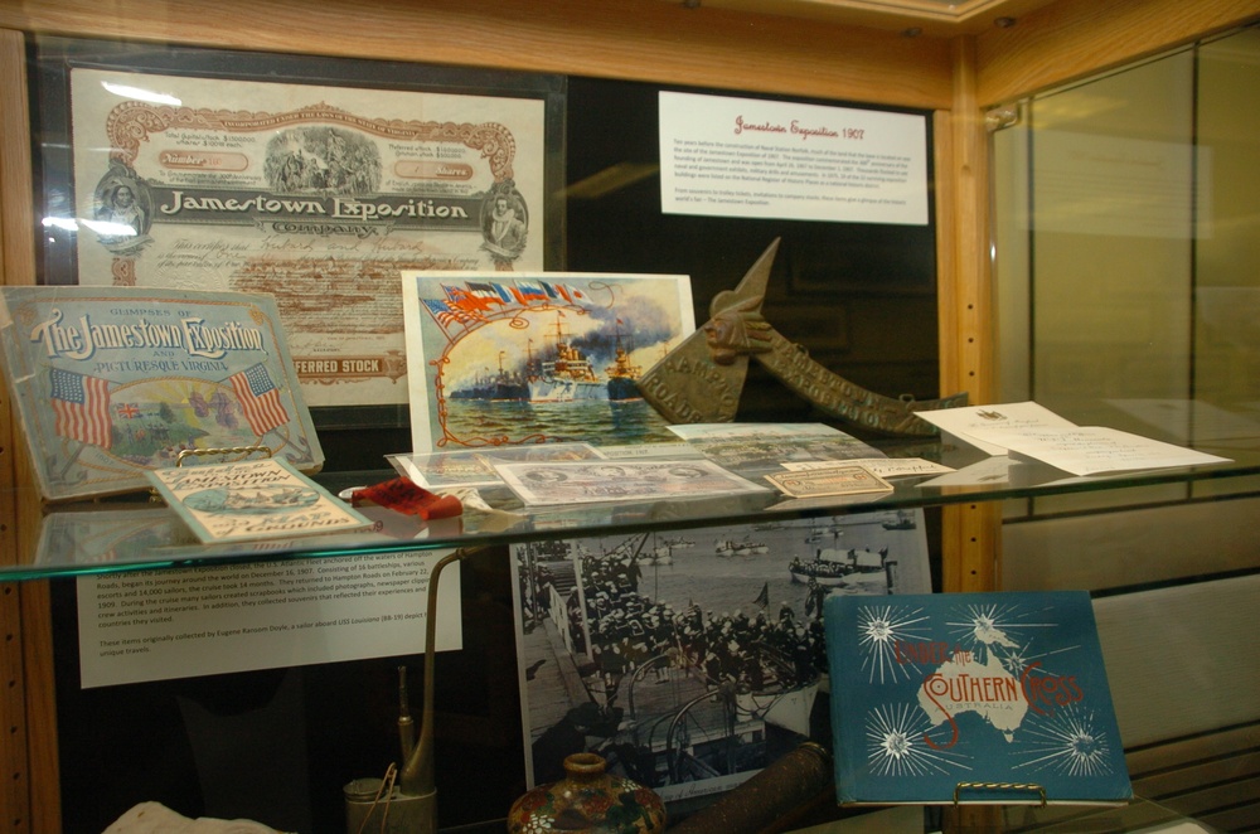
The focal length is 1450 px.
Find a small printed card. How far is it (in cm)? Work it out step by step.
Pixel: (619, 480)
Endpoints: (505, 483), (765, 488)
Size in pixels = √((765 - 505)² + (488 - 483)²) = 260 px
Actual size ≈ 15.9 cm
Depth = focal length × actual size / size in pixels = 1450 × 15.9 / 260 = 88.7 cm
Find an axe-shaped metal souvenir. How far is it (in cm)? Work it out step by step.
Pixel: (747, 337)
Endpoints: (669, 352), (964, 405)
Size in pixels = √((964 - 669)² + (405 - 352)²) = 300 px
Actual size ≈ 21.6 cm
Depth = focal length × actual size / size in pixels = 1450 × 21.6 / 300 = 104.4 cm
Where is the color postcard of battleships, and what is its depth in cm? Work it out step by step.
Pixel: (537, 357)
Endpoints: (408, 369), (693, 329)
Size in pixels = √((693 - 408)² + (369 - 329)²) = 288 px
Actual size ≈ 19.6 cm
Depth = focal length × actual size / size in pixels = 1450 × 19.6 / 288 = 98.7 cm
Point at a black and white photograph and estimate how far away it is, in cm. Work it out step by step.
Pixel: (691, 643)
Endpoints: (524, 703), (925, 556)
Size in pixels = √((925 - 524)² + (703 - 556)²) = 427 px
Actual size ≈ 30.7 cm
Depth = focal length × actual size / size in pixels = 1450 × 30.7 / 427 = 104.3 cm
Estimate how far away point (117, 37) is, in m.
0.921
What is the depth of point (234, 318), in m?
0.911
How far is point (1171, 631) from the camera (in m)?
1.125
